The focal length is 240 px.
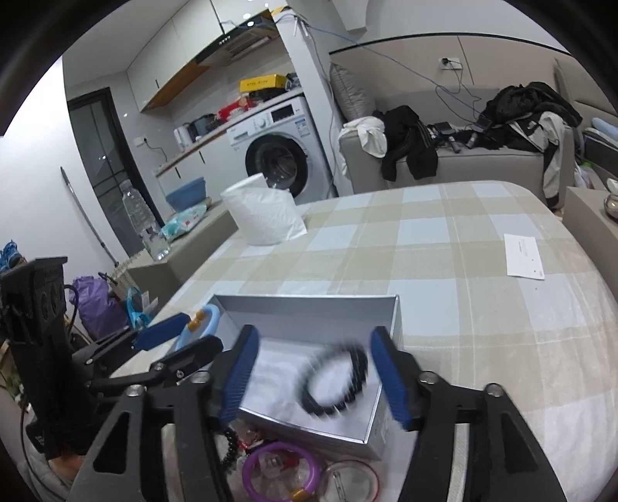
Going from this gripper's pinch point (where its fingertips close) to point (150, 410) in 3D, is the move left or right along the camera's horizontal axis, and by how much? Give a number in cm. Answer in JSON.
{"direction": "left", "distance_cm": 5.4}

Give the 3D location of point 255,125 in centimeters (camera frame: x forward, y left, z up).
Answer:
(129.5, 38.6, 91.8)

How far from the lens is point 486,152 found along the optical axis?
82.8cm

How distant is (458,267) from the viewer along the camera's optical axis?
9.29 inches

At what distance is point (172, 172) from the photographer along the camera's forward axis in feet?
6.070

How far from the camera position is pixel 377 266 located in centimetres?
28.8

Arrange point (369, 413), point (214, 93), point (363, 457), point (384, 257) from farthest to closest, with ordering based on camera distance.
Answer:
point (214, 93) > point (384, 257) > point (369, 413) > point (363, 457)

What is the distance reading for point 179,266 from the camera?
485 mm

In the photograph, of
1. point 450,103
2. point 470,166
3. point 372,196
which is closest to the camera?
point 372,196

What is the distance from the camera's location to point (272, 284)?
33.1cm

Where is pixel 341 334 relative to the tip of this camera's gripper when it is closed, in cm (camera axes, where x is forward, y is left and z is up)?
(6.6, -2.0, -1.9)

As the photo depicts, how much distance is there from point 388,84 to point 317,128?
695mm

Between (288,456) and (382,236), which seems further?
(382,236)

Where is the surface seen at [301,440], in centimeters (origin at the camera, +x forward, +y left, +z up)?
(12.2, 0.9, -10.8)

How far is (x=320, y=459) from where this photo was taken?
127 millimetres

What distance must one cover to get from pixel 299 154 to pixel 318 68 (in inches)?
22.17

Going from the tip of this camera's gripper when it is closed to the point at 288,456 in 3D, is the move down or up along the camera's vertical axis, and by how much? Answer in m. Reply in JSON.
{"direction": "down", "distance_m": 0.096}

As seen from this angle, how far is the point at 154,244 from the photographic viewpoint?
0.484m

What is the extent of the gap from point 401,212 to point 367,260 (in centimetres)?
13.9

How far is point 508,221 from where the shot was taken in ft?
0.863

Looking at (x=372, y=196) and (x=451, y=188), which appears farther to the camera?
(x=372, y=196)

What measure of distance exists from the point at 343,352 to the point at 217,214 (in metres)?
0.572

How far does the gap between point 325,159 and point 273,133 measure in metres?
0.367

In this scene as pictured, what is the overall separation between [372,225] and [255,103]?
175.8cm

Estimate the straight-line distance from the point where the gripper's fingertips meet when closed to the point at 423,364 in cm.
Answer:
10.0

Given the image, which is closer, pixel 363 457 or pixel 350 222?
pixel 363 457

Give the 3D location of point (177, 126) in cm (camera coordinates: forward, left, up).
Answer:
(203.5, 158.5, 162.5)
